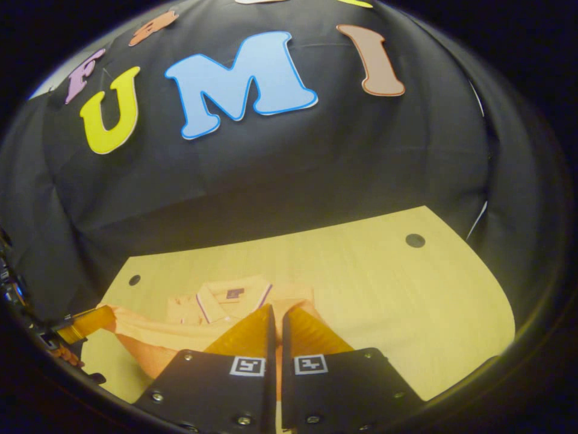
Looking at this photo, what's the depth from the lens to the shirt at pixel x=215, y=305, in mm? 336 millimeters
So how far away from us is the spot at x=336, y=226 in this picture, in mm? 525 millimeters
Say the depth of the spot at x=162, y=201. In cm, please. 46.6 centimeters
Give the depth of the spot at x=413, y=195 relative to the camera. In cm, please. 49.5 centimeters
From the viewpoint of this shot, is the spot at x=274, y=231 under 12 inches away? no
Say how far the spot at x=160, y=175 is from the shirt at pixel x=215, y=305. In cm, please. 40.2 centimeters
